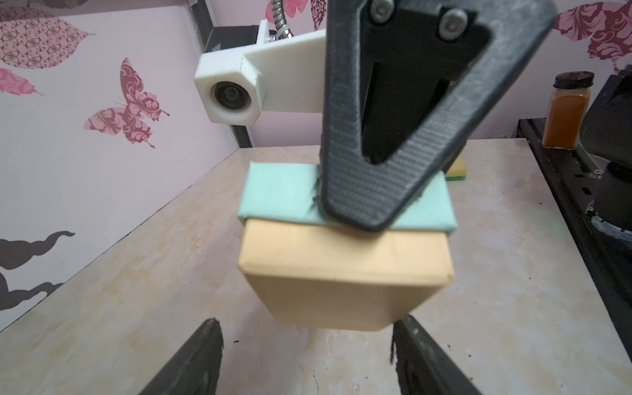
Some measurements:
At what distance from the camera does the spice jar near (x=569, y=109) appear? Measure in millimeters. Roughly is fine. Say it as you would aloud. four hundred forty-three millimetres
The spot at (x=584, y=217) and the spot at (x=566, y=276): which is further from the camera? the spot at (x=584, y=217)
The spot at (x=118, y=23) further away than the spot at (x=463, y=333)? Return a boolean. true
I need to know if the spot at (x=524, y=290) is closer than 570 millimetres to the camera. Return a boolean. true
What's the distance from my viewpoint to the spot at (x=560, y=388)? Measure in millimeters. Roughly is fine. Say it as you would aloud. two hundred seventeen millimetres
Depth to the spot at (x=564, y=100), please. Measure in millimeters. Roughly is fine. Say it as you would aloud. four hundred forty-two millimetres
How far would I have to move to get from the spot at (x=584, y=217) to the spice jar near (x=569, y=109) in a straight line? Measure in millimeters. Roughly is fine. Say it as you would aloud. two hundred twelve millimetres
